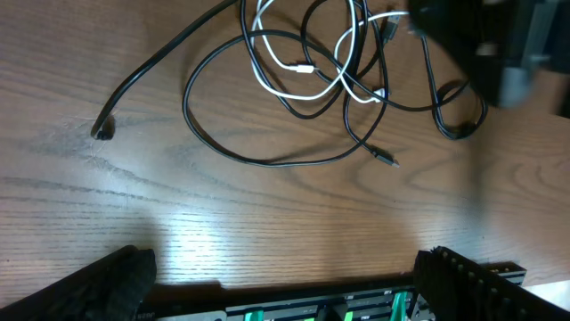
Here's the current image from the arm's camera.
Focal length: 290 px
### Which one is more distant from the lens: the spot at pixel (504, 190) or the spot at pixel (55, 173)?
The spot at pixel (504, 190)

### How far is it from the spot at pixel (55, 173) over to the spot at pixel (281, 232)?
Approx. 236 millimeters

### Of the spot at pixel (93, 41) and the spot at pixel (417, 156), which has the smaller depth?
The spot at pixel (93, 41)

